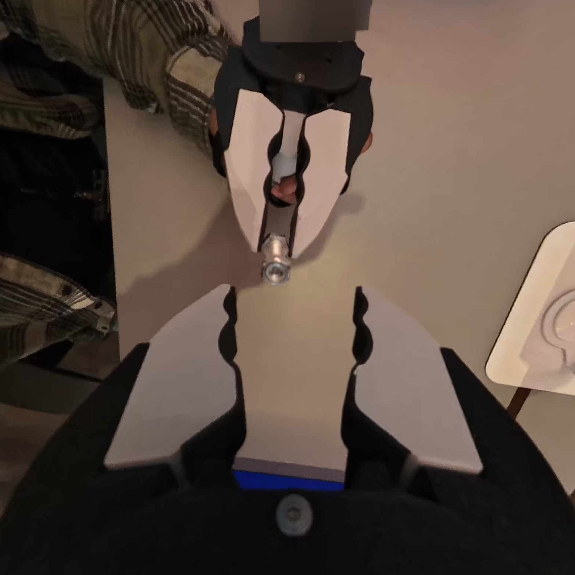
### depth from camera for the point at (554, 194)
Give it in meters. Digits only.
0.337

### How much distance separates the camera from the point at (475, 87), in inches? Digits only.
12.3

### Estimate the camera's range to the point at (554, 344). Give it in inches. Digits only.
15.0

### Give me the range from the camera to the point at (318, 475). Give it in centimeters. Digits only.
48.2

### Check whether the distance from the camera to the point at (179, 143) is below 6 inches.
No

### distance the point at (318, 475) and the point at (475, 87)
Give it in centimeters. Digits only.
56.8

